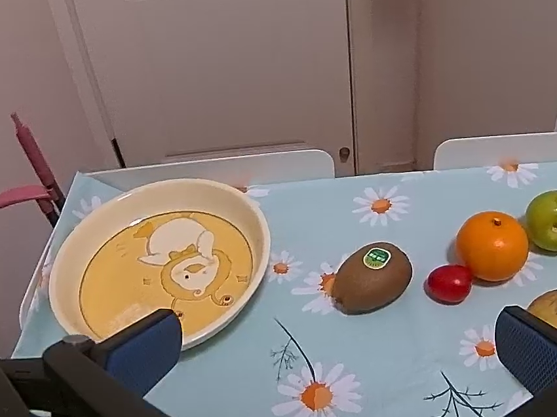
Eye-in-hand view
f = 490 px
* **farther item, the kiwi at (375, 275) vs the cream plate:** The cream plate.
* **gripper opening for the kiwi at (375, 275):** 6.5 centimeters.
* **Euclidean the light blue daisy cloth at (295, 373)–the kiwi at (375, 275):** 9.5 centimeters.
